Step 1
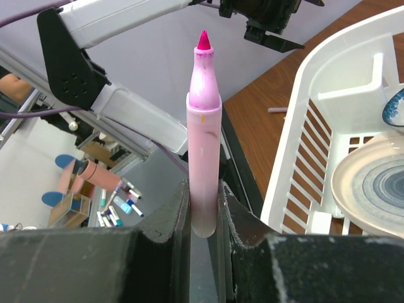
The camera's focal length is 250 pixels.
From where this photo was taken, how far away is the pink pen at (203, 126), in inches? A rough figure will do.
I'd say 4 in.
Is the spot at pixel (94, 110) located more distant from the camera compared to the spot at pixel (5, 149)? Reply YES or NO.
NO
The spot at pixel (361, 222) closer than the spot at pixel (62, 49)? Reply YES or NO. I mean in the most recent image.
YES
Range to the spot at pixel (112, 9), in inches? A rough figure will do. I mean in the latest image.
Approximately 13 in.
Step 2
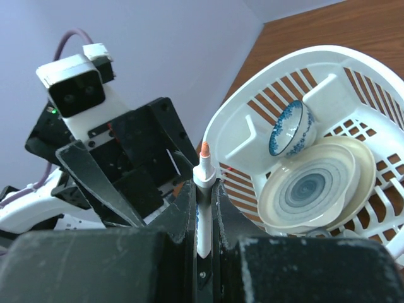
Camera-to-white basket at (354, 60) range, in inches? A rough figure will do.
Depth: 14 in.
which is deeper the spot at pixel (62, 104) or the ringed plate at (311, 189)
The ringed plate at (311, 189) is the more distant one.
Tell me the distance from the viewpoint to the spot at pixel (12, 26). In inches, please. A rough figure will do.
23 in or so.
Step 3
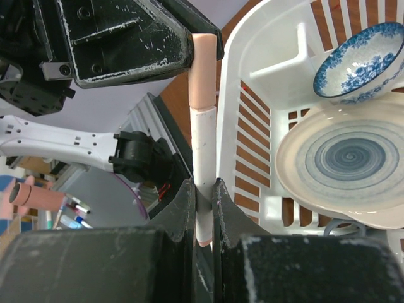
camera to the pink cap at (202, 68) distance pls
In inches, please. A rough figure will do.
4 in.
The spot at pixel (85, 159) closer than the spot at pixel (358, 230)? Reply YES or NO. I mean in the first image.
NO
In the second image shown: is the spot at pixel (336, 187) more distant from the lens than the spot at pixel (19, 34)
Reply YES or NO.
NO
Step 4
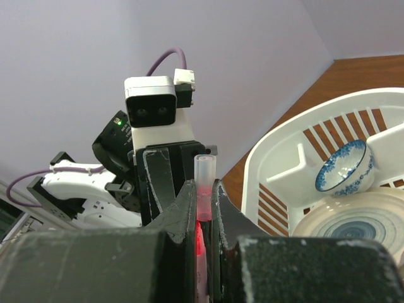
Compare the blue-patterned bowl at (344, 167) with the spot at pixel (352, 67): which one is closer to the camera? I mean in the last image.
That's the blue-patterned bowl at (344, 167).
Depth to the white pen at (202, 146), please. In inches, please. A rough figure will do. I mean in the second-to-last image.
Maybe 5 in.
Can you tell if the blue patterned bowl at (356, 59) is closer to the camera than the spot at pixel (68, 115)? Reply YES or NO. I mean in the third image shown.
YES
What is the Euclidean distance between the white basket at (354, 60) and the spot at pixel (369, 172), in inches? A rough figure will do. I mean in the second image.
7 in or so.
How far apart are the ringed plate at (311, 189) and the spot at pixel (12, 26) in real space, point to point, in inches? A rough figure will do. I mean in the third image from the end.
Estimated: 30 in.
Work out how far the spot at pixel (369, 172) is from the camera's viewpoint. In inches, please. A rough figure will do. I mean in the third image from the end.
About 14 in from the camera.
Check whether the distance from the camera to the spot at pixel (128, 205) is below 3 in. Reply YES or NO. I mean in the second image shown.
NO
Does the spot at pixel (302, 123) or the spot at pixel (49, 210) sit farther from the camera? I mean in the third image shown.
The spot at pixel (49, 210) is further.
